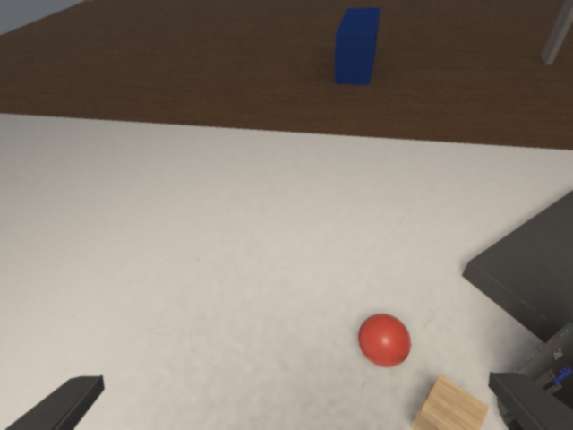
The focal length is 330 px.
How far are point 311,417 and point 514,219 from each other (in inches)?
12.32

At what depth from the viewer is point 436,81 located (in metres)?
2.071

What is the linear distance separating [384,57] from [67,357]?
8.574ft

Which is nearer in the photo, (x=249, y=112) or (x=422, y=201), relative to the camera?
(x=422, y=201)

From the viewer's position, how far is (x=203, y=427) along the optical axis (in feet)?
0.846

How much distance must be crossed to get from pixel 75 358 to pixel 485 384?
1.168 ft

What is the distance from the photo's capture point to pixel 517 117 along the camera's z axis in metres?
1.705

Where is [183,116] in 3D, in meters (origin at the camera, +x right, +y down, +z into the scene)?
(-0.626, -0.604, 2.019)

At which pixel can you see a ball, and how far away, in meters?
[384,340], 0.254 meters

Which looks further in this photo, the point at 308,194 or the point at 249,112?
the point at 249,112

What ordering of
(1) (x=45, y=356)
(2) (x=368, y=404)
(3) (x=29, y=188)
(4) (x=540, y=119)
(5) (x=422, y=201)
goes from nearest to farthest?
(2) (x=368, y=404) → (1) (x=45, y=356) → (5) (x=422, y=201) → (3) (x=29, y=188) → (4) (x=540, y=119)

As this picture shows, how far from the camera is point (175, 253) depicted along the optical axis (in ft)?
1.264

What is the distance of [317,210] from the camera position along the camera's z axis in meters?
0.417

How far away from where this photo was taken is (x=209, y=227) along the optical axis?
1.347ft

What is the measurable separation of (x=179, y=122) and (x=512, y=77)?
2041mm

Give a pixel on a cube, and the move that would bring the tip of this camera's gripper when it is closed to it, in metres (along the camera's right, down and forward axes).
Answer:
(449,408), offset (0.109, 0.086, 0.133)

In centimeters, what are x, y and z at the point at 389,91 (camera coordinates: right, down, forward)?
(62.7, -75.3, 202.2)

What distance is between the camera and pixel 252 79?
2321 mm

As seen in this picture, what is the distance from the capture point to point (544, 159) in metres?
0.450
